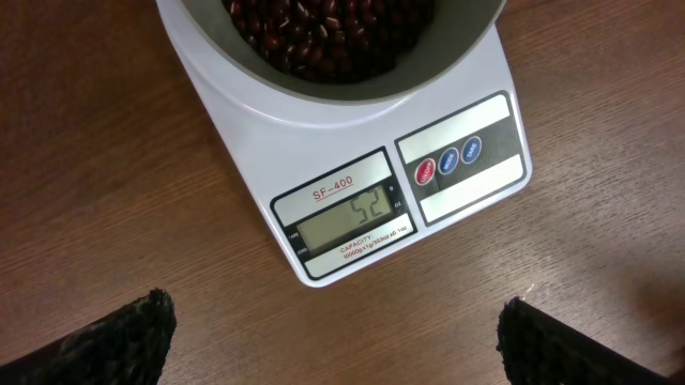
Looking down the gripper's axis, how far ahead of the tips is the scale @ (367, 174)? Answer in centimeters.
10.3
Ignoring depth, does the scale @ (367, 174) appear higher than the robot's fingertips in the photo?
yes
